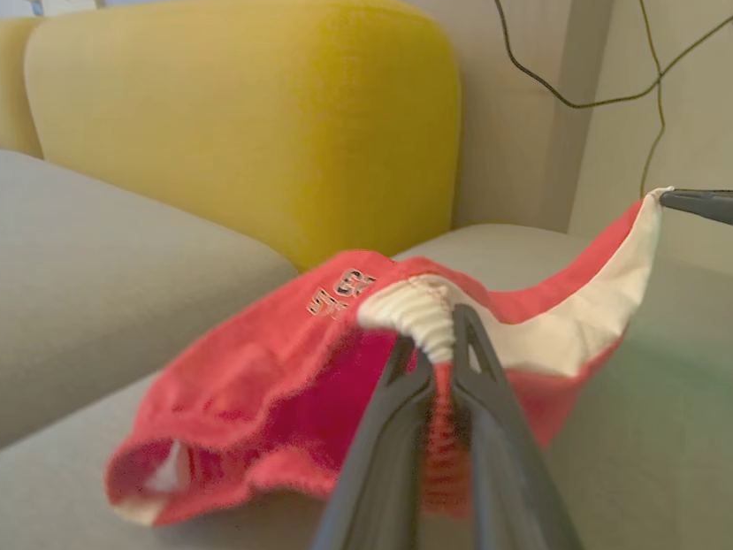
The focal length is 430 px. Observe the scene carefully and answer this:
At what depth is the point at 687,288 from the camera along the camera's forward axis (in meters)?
0.43

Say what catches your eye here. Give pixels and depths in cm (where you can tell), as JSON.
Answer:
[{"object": "grey sofa seat", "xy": [713, 404], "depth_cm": 26.3}, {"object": "garment", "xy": [263, 385]}]

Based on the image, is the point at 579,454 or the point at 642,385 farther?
the point at 642,385

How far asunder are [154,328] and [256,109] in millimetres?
339

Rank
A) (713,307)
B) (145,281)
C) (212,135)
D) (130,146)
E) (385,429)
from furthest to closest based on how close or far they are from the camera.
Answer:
(130,146)
(212,135)
(145,281)
(713,307)
(385,429)

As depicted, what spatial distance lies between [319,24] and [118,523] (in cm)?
55.4

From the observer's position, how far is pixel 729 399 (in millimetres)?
269

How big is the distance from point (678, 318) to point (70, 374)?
1.843 ft

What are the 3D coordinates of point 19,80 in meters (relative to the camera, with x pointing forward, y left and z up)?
(1.272, 0.917, 0.520)

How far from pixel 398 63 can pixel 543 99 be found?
24.7 cm

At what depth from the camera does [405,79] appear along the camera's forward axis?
0.61 meters

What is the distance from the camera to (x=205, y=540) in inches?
7.74

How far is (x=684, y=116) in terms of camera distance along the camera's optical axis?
71.2cm

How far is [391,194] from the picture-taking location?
658 millimetres

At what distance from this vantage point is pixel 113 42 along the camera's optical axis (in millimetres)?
882

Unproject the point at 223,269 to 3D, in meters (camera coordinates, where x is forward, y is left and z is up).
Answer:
(0.566, 0.172, 0.007)

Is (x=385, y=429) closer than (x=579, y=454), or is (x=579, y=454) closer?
(x=385, y=429)

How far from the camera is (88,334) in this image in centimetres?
43.9
